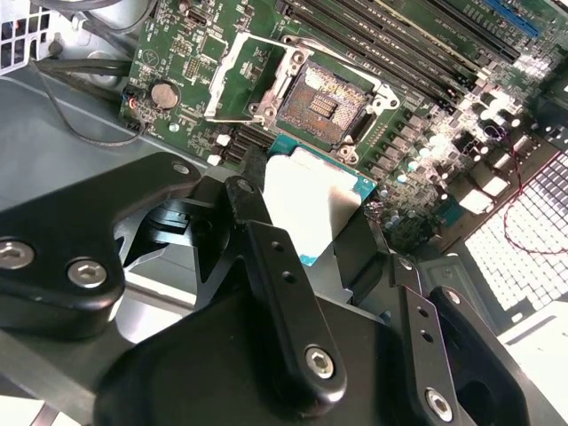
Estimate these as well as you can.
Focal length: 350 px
Could you estimate how far the surface at [487, 159] is from the camera? Measure in mm. Number only.
=> 293
how much further back is the surface at [129, 258] compared to the surface at [320, 377]
Measure in mm. Number only.
=> 40
how far is it the surface at [487, 159] to the surface at [303, 110]
Measure in mm. Number only.
=> 161
does the surface at [303, 110] sit closer to the lens than the surface at [179, 343] does
=> Nope
